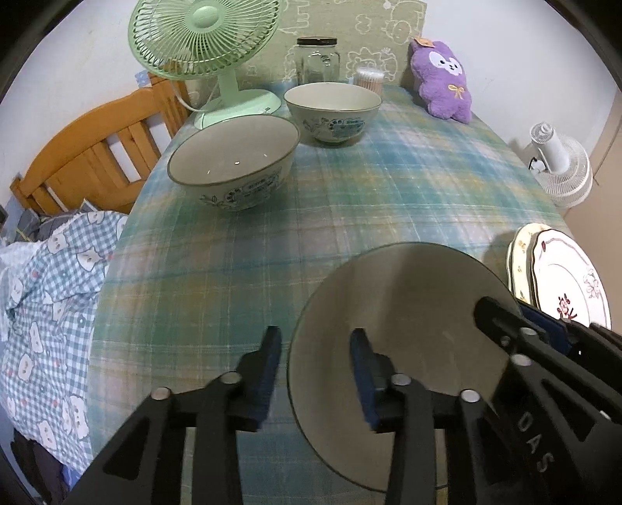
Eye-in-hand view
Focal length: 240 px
How far is the spot at (265, 364) from where the picture was taken?
1: 85 millimeters 2: 42 millimeters
1

How far is the spot at (365, 188) from where the picture was taken?
1: 388 millimeters 2: 604 millimeters 3: 249 millimeters
3

How far is the spot at (252, 328) from where the picture was taken?
1: 83 millimeters 2: 175 millimeters
2

How far is the spot at (131, 239) from where the picture was taken?
1: 221 millimeters 2: 69 millimeters 3: 124 millimeters 4: 393 millimeters
1

How far is the spot at (152, 122) from where the picture was taken?
1: 430 millimeters 2: 806 millimeters
1

